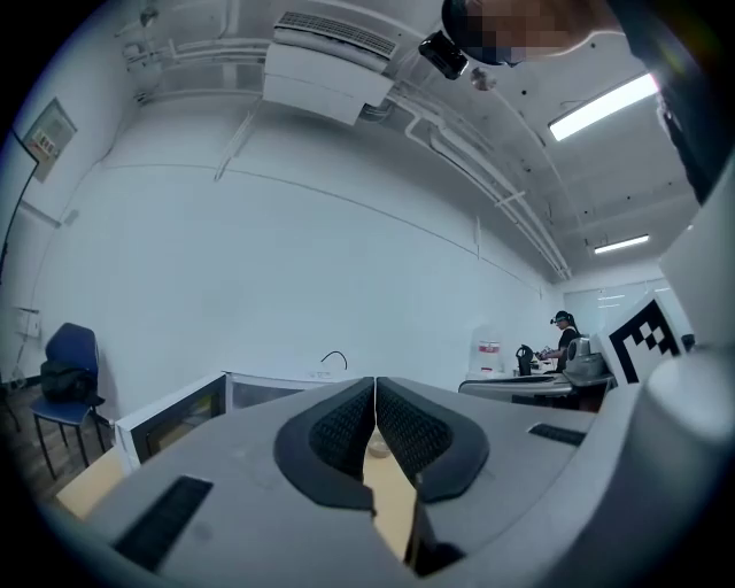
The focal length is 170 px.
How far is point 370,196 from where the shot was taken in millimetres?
1251

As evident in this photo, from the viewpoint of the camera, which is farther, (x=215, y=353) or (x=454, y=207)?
(x=454, y=207)

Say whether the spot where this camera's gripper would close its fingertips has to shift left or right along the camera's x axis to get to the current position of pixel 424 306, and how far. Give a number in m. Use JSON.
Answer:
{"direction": "right", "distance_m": 0.416}

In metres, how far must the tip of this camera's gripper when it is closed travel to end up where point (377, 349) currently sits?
1.051

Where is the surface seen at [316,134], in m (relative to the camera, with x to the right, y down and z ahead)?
(-0.451, -1.335, 1.132)

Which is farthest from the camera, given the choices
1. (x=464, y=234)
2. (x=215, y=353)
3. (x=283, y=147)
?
(x=464, y=234)

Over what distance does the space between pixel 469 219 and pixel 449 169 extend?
73.6 cm

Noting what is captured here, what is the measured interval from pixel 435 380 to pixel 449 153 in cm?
189.8

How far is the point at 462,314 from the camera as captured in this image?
4.879 ft

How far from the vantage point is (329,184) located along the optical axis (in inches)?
44.14

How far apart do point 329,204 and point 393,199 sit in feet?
1.856

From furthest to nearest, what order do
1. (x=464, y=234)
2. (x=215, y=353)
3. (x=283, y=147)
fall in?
(x=464, y=234)
(x=283, y=147)
(x=215, y=353)

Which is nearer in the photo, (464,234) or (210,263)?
(210,263)

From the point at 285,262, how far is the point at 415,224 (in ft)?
3.509

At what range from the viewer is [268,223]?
92.0 cm

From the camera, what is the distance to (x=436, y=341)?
4.337 feet

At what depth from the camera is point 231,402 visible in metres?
0.355

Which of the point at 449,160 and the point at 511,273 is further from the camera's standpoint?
the point at 511,273

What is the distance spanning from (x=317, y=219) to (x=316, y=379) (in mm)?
952

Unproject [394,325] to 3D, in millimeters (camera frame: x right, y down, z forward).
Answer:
(172, 232, 1187)

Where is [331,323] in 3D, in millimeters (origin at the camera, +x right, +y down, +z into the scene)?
(-229, 184, 1008)

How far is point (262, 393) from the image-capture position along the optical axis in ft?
1.325

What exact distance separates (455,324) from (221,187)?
2.055 meters

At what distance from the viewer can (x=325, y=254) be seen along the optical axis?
41.27 inches

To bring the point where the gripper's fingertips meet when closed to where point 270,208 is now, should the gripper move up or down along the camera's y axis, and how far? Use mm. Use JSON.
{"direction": "up", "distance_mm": 578}

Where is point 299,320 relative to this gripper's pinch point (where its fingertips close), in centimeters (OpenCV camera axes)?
(-40.7, 10.8, 82.2)

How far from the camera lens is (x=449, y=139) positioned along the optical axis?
103.0 cm
